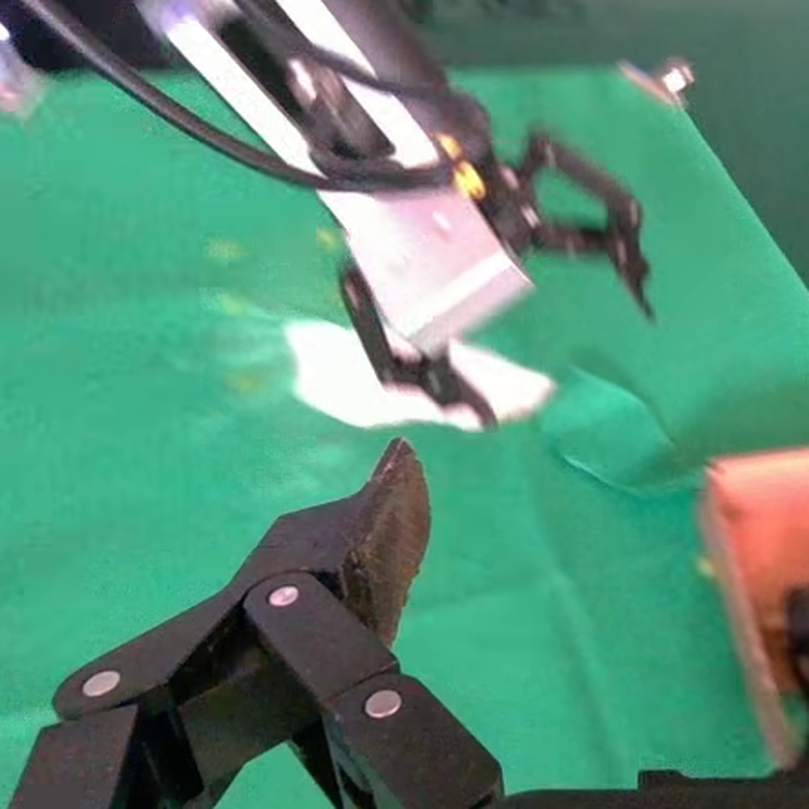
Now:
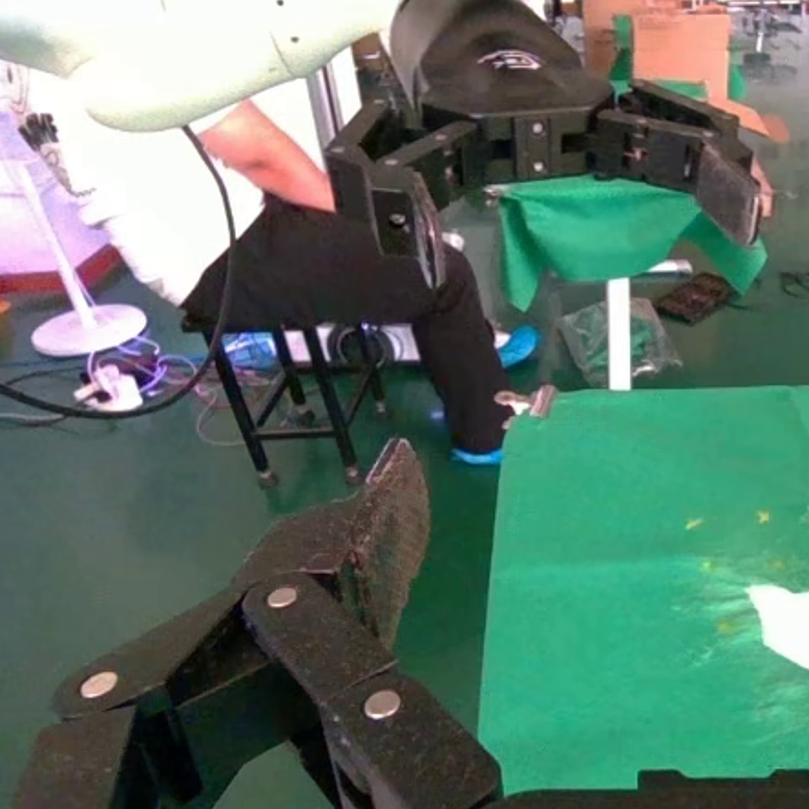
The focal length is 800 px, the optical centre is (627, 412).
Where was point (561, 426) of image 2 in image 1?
[43, 127]
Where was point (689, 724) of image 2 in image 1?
[171, 513]
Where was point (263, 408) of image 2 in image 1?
out of view
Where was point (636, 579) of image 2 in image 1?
[122, 329]
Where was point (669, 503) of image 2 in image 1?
[190, 224]
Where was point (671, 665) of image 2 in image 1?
[156, 439]
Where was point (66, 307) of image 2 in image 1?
out of view
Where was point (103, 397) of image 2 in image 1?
out of view
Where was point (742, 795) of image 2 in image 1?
on the gripper
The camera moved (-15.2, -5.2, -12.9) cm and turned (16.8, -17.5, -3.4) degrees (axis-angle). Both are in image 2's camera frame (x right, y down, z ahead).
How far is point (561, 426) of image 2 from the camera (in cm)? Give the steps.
In image 1: (43, 127)
Lens distortion: too large to triangulate
Estimated depth ≈ 83.4 cm
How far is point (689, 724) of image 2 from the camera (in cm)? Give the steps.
In image 1: (171, 513)
Lens distortion: small
Corrected for the turn = (171, 513) rotated by (-16.8, 17.5, 3.4) degrees = (423, 721)
Shift in x = 423 - 689 = -266 px
Pixels from centre = 423 - 627 = -204 px
Depth = (focal length * move right - pixels from centre * move ahead) / shift = (800 * (-15.2) - (-204) * (-12.9)) / (-266) = (-12160 - 2631.6) / (-266) = -14791.6 / (-266) = 55.6 cm
